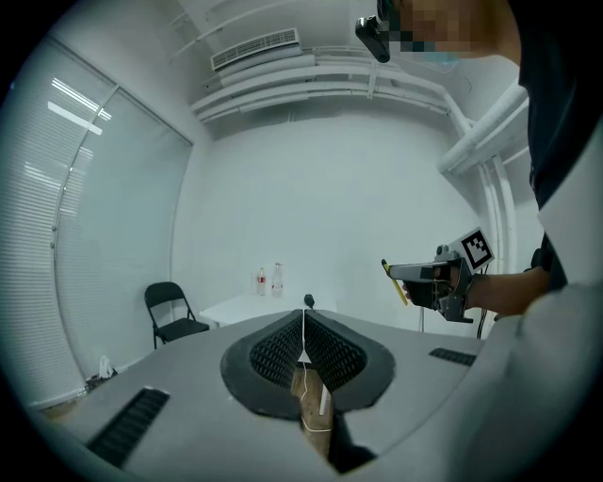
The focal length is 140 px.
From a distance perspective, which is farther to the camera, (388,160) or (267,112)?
(267,112)

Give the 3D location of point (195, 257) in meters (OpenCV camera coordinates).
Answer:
(-1.262, 0.208, 1.443)

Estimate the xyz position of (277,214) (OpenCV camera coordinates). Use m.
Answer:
(-0.238, -0.246, 1.332)

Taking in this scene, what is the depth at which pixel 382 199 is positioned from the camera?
118.8 cm

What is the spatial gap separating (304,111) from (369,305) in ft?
7.62

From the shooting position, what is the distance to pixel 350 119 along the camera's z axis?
134.8 cm

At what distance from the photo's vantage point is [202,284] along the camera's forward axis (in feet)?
4.55

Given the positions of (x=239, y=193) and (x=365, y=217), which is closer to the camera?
(x=365, y=217)

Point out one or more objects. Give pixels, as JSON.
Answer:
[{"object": "knife", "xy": [398, 286]}]

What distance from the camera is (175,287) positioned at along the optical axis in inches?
45.63

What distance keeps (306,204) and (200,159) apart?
1576 millimetres

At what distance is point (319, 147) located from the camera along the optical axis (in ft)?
4.44

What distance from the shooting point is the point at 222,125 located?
5.533ft

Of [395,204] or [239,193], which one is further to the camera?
[239,193]

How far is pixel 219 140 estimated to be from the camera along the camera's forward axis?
1642 mm

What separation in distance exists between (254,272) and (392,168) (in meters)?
1.70

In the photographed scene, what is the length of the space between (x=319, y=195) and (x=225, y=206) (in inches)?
40.57

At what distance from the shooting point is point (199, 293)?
1380mm
